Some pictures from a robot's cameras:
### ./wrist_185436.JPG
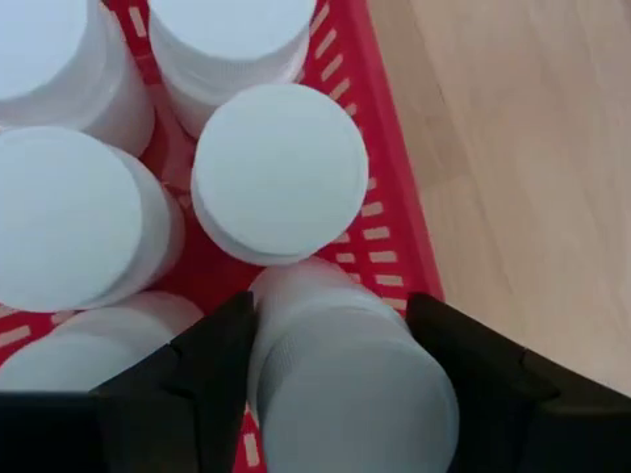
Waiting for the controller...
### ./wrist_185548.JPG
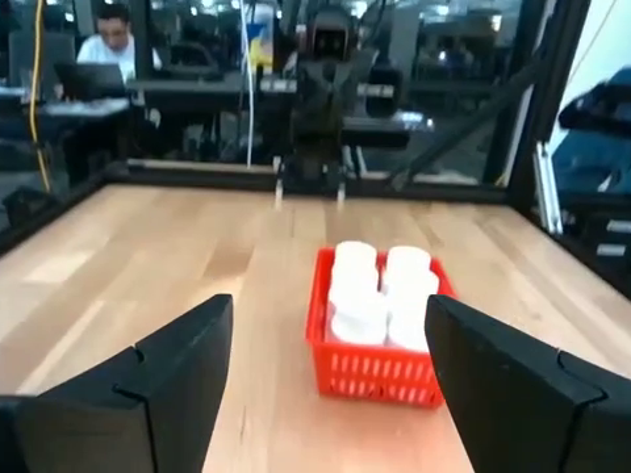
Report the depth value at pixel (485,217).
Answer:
As far as I can tell, pixel (485,217) is 73.2 cm from the camera.
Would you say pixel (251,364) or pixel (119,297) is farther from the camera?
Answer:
From the camera's viewpoint, the farther of pixel (251,364) and pixel (119,297) is pixel (119,297).
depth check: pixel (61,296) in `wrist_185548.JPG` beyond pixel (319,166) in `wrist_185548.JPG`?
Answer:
no
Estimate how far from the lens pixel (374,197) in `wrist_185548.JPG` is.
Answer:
The depth of pixel (374,197) in `wrist_185548.JPG` is 78.0 cm.
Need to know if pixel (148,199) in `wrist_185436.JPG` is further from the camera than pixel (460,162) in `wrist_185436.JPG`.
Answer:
no
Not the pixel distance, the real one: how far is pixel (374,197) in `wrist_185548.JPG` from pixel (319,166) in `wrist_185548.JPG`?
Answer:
distance from pixel (374,197) in `wrist_185548.JPG` to pixel (319,166) in `wrist_185548.JPG` is roughly 11.6 cm
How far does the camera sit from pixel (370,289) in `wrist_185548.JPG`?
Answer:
The picture puts pixel (370,289) in `wrist_185548.JPG` at a depth of 33.8 cm.
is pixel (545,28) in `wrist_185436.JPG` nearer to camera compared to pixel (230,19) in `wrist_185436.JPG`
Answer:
no
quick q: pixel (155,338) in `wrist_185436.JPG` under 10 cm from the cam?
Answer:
yes
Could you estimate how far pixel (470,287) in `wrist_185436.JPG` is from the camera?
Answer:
Pixel (470,287) in `wrist_185436.JPG` has a depth from the camera of 17.0 cm.
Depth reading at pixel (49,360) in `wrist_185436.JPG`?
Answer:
Pixel (49,360) in `wrist_185436.JPG` is at a depth of 7.5 cm.
